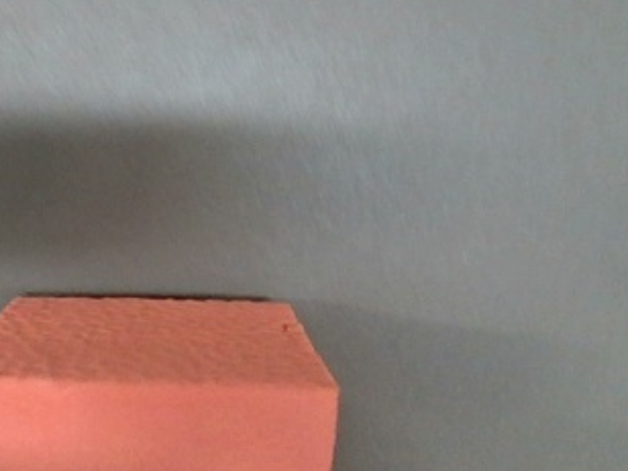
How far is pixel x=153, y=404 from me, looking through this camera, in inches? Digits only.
4.4
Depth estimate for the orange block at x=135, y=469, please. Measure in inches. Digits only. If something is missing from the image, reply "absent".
4.4
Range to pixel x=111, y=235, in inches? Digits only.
6.4
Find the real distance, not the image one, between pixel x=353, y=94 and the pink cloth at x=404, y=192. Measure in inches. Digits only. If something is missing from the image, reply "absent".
absent
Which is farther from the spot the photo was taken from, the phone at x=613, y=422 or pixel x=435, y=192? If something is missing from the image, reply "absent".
absent
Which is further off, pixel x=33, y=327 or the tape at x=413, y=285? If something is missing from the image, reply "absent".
absent
